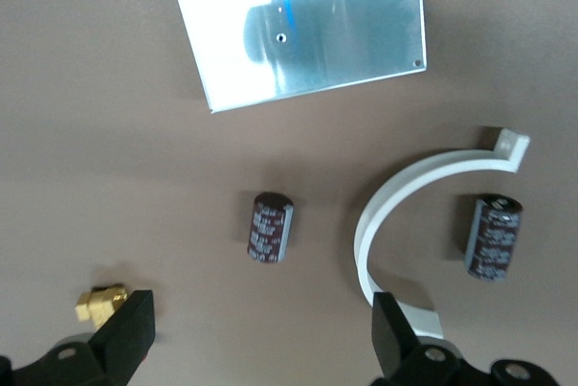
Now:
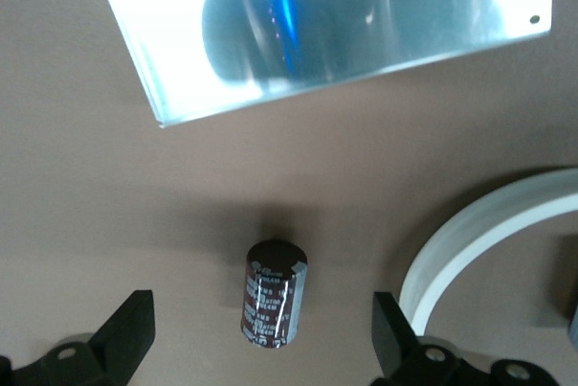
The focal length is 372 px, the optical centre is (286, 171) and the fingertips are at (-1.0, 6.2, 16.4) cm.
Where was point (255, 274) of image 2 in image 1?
[260, 210]
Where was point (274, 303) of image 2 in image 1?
[271, 230]
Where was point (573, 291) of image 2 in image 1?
[467, 233]
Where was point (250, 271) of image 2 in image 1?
[256, 208]
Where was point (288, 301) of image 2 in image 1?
[280, 229]
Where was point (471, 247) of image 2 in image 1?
[397, 196]
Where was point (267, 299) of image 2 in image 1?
[267, 227]
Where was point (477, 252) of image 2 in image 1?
[400, 199]
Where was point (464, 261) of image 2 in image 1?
[391, 206]
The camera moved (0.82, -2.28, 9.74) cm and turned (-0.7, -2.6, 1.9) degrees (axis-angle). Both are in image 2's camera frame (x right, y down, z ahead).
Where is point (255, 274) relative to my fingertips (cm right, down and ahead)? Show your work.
Same point in image 1: (260, 210)
Lens distortion: small
Without the rotation = (260, 210) rotated by (0.7, 2.6, -1.9) degrees = (278, 206)
Shift in y = 206 - 274 = -68 px
Pixels from centre = 206 - 171 = 35 px
Depth = (focal length * move down - pixels from centre * move ahead) / shift = (372 * (-2.28) - 35 * 9.74) / (-68) = (-848.16 - 340.9) / (-68) = -1189.06 / (-68) = 17.5 cm
Right of the camera = (x - centre x) * depth / focal length = (255 - 286) * 17.5 / 372 = -1.5 cm
Down from the camera = (y - centre y) * depth / focal length = (274 - 171) * 17.5 / 372 = 4.8 cm
From the fingertips = (right, down, depth) - fingertips = (-1.5, 4.8, 17.5) - (-1.0, 6.2, 16.4) = (-0.5, -1.4, 1.1) cm
Would the fingertips close on that exact spot? maybe
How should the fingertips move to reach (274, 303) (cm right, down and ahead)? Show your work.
Same point in image 1: (271, 230)
Lens distortion: small
Without the rotation = (271, 230) rotated by (0.7, 2.6, -1.9) degrees = (290, 225)
Shift in y = 225 - 303 = -78 px
Pixels from centre = 225 - 171 = 54 px
Depth = (focal length * move down - pixels from centre * move ahead) / shift = (372 * (-2.28) - 54 * 9.74) / (-78) = (-848.16 - 525.96) / (-78) = -1374.12 / (-78) = 17.6 cm
Right of the camera = (x - centre x) * depth / focal length = (274 - 286) * 17.6 / 372 = -0.6 cm
Down from the camera = (y - centre y) * depth / focal length = (303 - 171) * 17.6 / 372 = 6.2 cm
From the fingertips = (right, down, depth) - fingertips = (-0.6, 6.2, 17.6) - (-1.0, 6.2, 16.4) = (0.4, 0.0, 1.2) cm
Would the fingertips close on that exact spot? maybe
